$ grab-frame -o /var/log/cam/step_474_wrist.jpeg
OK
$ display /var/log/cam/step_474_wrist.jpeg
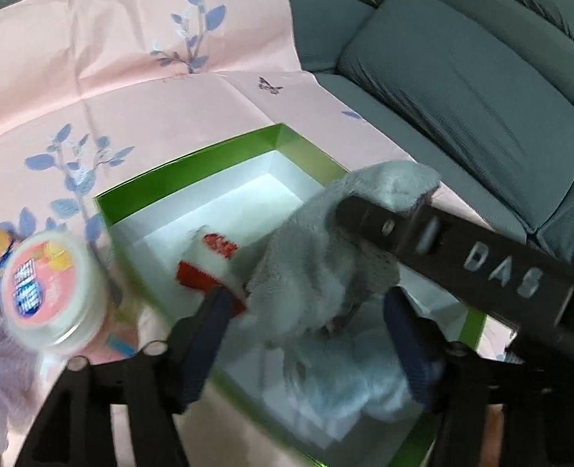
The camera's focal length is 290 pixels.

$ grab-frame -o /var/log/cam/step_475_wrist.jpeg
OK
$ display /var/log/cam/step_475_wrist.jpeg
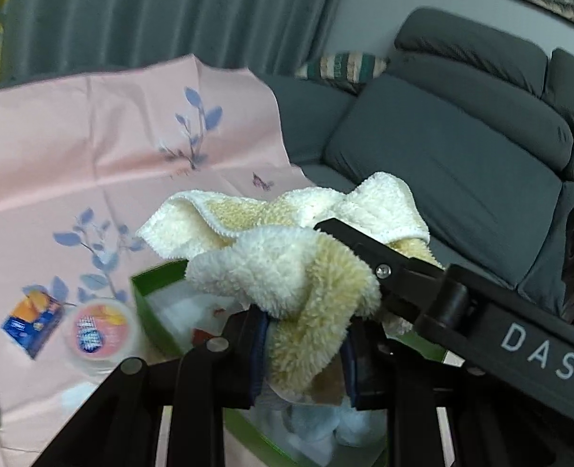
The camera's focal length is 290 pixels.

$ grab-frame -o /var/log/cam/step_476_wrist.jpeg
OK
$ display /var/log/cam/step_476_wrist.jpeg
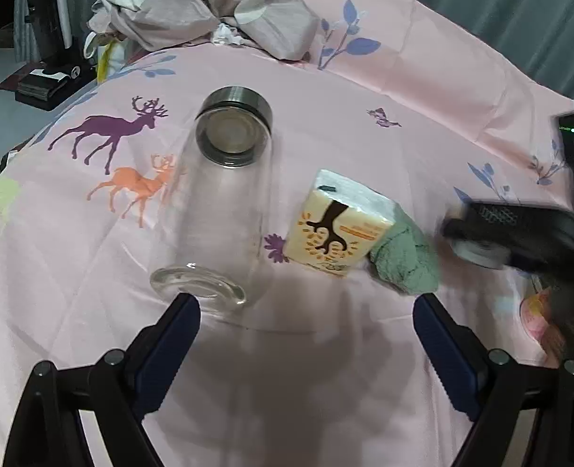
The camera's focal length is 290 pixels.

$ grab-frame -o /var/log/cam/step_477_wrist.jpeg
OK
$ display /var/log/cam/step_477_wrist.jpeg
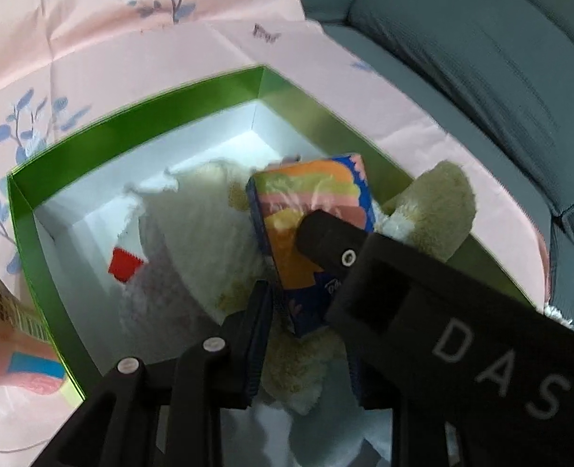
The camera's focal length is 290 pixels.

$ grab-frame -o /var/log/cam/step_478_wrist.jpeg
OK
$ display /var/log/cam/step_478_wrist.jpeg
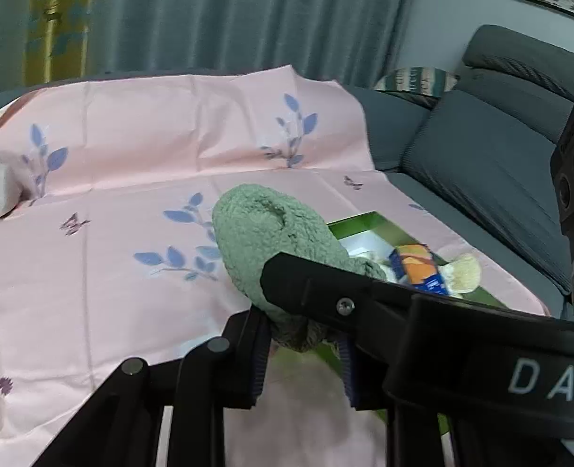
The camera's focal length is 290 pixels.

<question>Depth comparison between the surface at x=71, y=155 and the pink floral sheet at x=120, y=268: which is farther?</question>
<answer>the surface at x=71, y=155</answer>
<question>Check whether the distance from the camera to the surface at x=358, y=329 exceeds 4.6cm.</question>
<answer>yep</answer>
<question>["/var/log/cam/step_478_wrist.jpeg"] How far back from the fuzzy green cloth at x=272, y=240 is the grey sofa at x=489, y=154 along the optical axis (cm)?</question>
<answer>56.3cm</answer>
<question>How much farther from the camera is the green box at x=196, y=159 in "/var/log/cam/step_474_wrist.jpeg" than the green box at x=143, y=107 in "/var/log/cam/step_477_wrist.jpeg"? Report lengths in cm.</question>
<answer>8.4cm</answer>
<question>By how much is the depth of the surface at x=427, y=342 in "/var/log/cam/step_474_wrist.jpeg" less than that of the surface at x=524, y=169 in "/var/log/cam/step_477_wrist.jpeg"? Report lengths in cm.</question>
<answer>35.2cm</answer>
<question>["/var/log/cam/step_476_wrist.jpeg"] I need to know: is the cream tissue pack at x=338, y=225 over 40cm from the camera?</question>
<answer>nope</answer>
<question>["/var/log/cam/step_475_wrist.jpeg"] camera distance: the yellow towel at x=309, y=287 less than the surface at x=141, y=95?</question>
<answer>yep</answer>
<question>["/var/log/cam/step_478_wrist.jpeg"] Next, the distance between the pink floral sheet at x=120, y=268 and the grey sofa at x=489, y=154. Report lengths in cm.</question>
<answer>91.8cm</answer>
